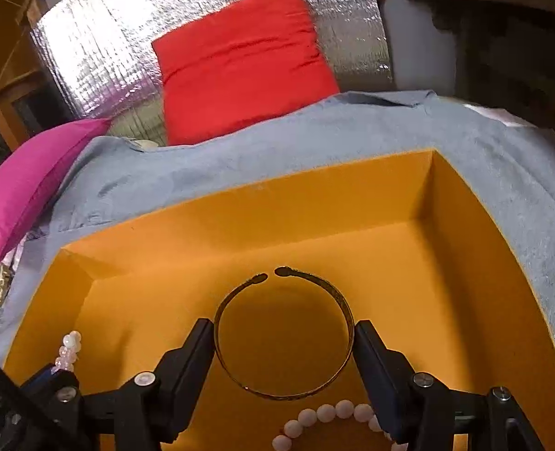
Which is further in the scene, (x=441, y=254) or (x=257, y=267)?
(x=257, y=267)

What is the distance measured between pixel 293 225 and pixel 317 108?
32.8 cm

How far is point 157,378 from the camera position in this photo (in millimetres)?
71

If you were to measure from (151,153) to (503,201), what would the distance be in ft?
1.812

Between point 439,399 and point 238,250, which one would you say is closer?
point 439,399

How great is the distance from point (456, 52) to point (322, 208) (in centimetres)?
82.7

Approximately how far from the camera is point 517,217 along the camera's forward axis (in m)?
0.165

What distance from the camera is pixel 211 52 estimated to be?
0.566m

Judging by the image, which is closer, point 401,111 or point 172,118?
point 401,111

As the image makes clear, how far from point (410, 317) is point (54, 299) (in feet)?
1.052

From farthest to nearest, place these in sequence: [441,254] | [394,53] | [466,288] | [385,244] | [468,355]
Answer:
[394,53] > [385,244] > [441,254] > [466,288] > [468,355]

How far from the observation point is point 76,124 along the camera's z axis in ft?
1.587

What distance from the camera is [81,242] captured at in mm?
237

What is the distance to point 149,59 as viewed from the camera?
656 millimetres

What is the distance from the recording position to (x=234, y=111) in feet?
1.795

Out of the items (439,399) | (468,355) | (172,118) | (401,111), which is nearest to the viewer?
(439,399)

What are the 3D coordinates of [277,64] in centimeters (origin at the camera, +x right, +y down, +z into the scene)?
(-0.2, -34.3, 53.2)

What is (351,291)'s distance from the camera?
173 mm

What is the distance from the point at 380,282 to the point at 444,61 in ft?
2.737

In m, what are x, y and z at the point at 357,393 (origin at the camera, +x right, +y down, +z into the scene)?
(0.041, 0.085, 0.121)

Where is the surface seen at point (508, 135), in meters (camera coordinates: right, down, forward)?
(0.270, -0.114, 0.239)

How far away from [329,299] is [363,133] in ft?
0.798

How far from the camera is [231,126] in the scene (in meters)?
0.547
